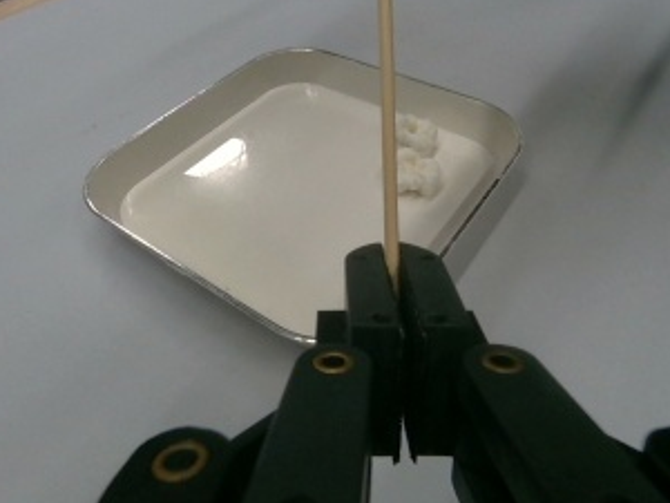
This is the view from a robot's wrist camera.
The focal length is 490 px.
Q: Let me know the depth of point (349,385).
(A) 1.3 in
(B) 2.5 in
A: B
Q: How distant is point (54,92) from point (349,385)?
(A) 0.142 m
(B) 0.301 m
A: B
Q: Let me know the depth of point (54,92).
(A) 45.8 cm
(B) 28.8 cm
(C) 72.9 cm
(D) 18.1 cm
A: B
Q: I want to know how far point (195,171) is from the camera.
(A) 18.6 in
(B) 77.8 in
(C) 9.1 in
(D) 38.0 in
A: C
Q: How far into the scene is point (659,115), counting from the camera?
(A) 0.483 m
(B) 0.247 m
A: B
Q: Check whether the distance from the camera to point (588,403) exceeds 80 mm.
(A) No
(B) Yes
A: B
